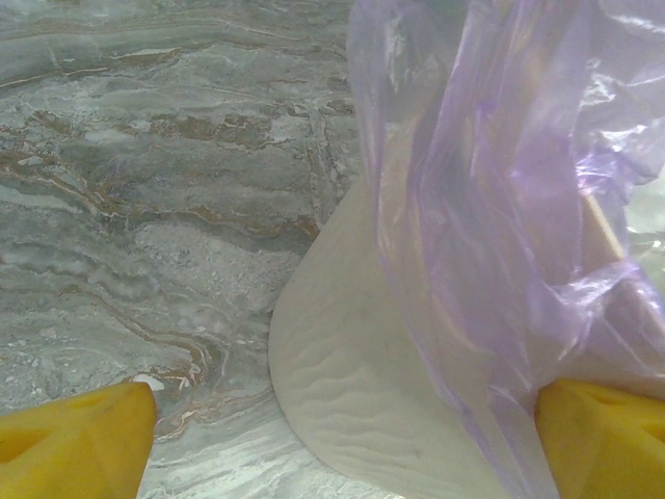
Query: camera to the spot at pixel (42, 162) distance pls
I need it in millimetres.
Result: Roughly 328 millimetres from the viewpoint.
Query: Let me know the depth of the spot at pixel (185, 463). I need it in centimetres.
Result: Looks like 28.7 centimetres.
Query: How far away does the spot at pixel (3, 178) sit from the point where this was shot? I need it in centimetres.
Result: I'd say 31.2 centimetres.
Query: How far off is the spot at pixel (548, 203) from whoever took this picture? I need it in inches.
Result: Somewhere near 3.3 inches.
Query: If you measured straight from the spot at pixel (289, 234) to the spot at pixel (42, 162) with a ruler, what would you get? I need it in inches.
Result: Around 8.4 inches.
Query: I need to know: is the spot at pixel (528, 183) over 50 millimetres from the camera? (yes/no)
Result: Yes.
